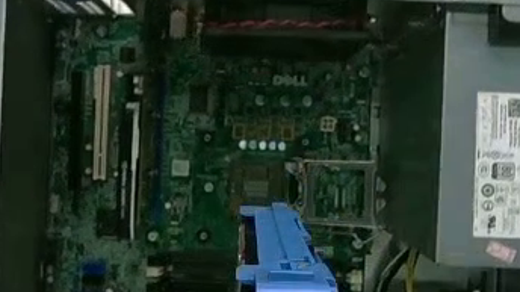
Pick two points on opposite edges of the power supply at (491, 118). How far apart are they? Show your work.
Actual size ≈ 13.1 cm
Edge pixels: (478, 266), (500, 21)
Apparent size = sqrt((500 - 478)^2 + (266 - 21)^2) = 246 px
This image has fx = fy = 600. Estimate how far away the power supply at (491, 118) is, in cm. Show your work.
Depth = focal length * actual size / apparent size = 600 * 13.1 / 246 = 32.0 cm
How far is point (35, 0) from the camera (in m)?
0.390
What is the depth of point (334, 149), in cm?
46.1
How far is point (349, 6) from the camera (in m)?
0.321
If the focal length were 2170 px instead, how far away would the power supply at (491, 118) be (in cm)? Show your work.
Depth = focal length * actual size / apparent size = 2170 * 13.1 / 246 = 115.6 cm
